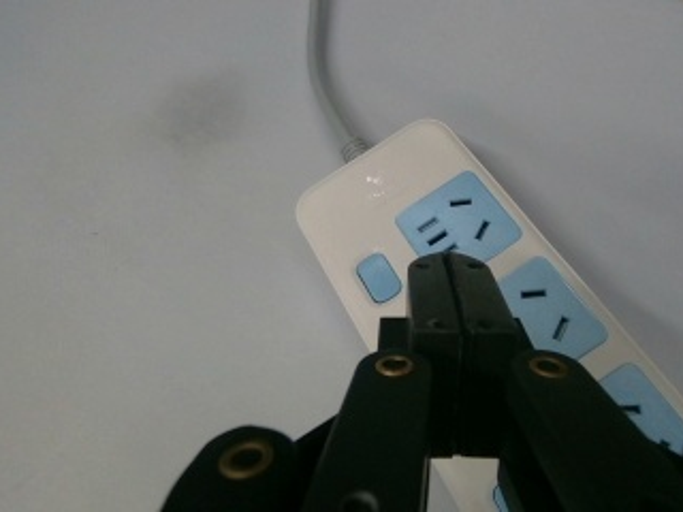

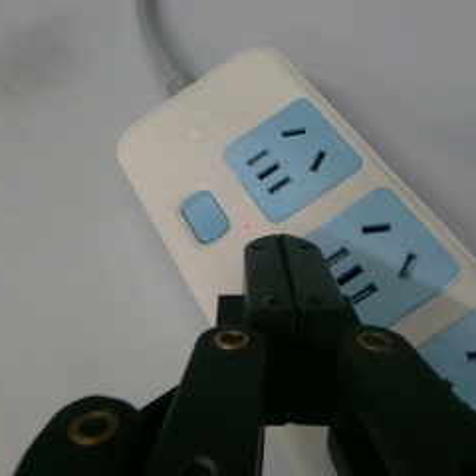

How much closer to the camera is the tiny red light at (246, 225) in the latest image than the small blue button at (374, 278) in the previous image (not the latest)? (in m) 0.030
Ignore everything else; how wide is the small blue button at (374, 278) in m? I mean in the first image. 0.012
